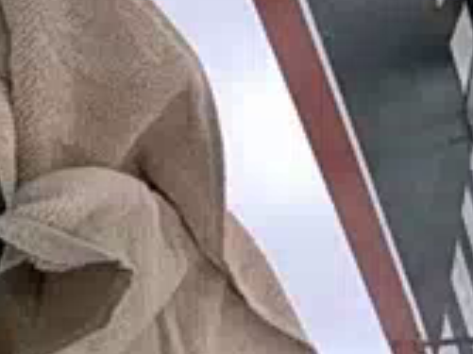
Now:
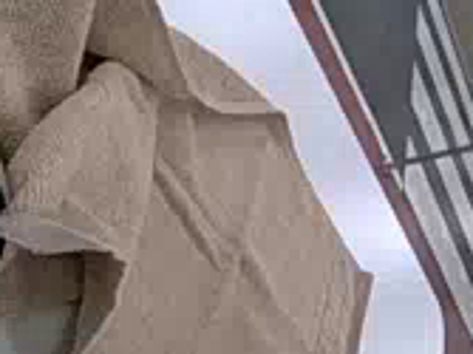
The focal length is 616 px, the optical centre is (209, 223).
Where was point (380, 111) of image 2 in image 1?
[419, 285]
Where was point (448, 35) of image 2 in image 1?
out of view
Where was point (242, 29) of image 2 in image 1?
[283, 237]
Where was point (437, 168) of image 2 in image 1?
out of view
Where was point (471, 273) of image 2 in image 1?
out of view
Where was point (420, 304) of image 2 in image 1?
out of view
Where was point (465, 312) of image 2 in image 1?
out of view
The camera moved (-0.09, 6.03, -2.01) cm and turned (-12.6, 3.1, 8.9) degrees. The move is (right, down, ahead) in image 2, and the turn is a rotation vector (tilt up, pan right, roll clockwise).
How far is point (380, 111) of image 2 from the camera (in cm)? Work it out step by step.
In image 1: (419, 285)
Lens distortion: small
With the camera's turn undone = (419, 285) rotated by (12.6, -3.1, -8.9) degrees = (380, 119)
Shift in y = 119 - 111 = 8 px, too small to triangulate
Depth by eye ~ 383.0 cm
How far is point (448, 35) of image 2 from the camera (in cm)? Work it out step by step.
In image 1: out of view, so can't triangulate
Depth by eye ~ 647.1 cm
